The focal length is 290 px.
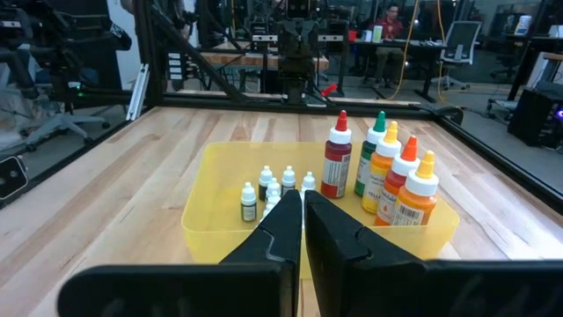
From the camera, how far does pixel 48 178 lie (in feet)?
1.357

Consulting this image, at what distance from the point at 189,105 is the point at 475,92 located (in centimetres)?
543.9

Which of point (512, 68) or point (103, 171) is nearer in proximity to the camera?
point (103, 171)

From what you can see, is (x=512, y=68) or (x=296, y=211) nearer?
(x=296, y=211)

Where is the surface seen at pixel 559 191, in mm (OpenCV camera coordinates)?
(412, 51, 417)

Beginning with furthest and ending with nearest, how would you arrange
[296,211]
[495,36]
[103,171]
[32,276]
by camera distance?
[495,36] → [103,171] → [32,276] → [296,211]

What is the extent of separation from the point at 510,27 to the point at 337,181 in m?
4.991

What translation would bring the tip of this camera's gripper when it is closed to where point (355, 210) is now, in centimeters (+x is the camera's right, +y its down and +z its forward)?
(9.0, 5.3, 26.9)

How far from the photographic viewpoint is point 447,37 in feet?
12.996

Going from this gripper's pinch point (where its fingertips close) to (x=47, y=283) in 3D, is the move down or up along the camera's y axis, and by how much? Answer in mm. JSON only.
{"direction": "down", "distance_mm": 97}

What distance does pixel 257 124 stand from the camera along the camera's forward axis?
0.661m

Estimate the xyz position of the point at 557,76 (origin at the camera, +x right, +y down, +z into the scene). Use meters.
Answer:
(3.044, -0.882, 3.109)

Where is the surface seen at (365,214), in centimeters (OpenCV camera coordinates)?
(11.2, 7.4, 37.1)

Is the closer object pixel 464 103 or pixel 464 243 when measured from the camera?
pixel 464 243

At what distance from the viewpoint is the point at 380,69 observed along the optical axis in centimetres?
434.2

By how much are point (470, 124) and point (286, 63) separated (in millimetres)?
3677

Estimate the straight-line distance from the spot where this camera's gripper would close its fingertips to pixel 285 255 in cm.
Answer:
4.9

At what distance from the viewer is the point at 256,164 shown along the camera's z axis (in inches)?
15.97

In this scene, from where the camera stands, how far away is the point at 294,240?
0.222ft

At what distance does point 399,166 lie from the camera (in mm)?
298

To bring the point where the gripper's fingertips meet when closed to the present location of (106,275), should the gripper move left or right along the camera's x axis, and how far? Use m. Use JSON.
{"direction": "left", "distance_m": 0.032}

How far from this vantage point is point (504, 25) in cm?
388.2

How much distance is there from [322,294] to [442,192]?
0.417 metres

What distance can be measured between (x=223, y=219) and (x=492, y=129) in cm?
399.4

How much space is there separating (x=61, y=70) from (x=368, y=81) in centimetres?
460.7

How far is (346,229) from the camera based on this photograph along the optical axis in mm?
74

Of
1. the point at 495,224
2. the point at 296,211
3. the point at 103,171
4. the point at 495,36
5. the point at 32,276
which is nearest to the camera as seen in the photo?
the point at 296,211
